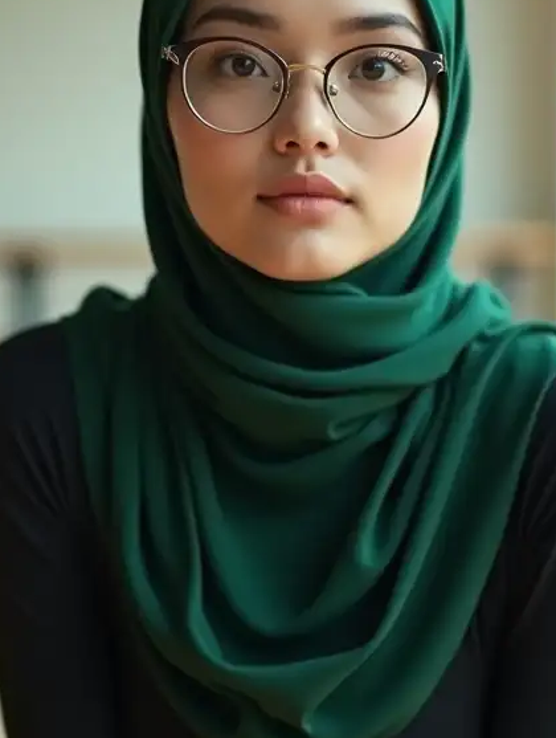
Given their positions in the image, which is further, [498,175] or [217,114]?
[498,175]

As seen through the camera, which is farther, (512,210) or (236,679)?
(512,210)

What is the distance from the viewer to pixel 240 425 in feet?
3.10

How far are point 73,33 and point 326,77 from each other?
14.4 feet

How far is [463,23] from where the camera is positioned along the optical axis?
100cm

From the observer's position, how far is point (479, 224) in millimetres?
4915

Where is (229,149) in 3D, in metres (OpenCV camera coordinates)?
(-0.03, -0.12, 0.90)

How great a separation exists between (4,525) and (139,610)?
0.10m

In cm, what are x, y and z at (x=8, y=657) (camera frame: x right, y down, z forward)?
(-16, 17, 98)

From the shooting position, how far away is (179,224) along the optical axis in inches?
39.2

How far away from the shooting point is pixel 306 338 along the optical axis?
928 millimetres

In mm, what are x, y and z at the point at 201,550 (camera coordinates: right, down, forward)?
(-43, 103, 935)

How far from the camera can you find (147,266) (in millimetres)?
4953

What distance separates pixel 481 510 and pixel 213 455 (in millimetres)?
159

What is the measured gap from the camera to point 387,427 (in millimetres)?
945

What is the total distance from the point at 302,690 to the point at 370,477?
5.3 inches

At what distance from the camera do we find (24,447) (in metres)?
0.98

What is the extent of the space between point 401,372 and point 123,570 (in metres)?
0.19

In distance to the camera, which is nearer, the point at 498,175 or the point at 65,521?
the point at 65,521

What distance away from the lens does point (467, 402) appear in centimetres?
94

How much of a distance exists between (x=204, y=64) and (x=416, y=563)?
30cm
